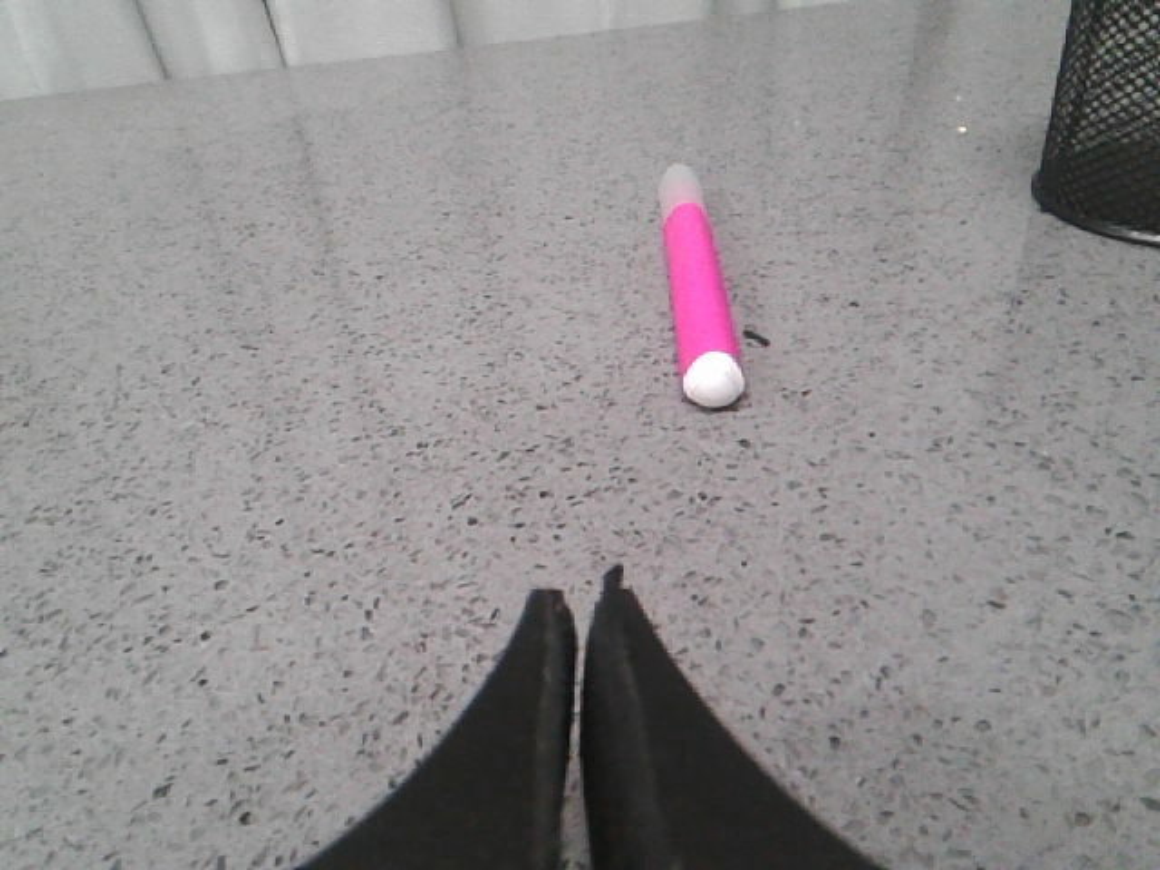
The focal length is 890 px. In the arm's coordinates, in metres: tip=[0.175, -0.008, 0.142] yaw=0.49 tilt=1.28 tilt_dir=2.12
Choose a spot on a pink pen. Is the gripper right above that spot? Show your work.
Pink pen: pixel (698, 287)
Going straight down, the gripper lands at: (619, 824)
Gap right in the image ≈ 0.029 m
Gap up in the image ≈ 0.151 m
Image right, in the arm's axes = (cos(yaw), sin(yaw)) = (cos(0.49), sin(0.49)) = (0.882, 0.471)
Image up, in the arm's axes = (-sin(yaw), cos(yaw)) = (-0.471, 0.882)
Move = gap right × image right + gap up × image up = 0.029 × (0.882, 0.471) + 0.151 × (-0.471, 0.882) = (-0.046, 0.147) m
Target = tip + move = (0.175, -0.008) + (-0.046, 0.147) = (0.129, 0.139) m
Distance to move = √((-0.046)² + 0.147²) = 0.154 m
Lined up (within 0.02 m)? 0.154 ≥ 0.02, so no
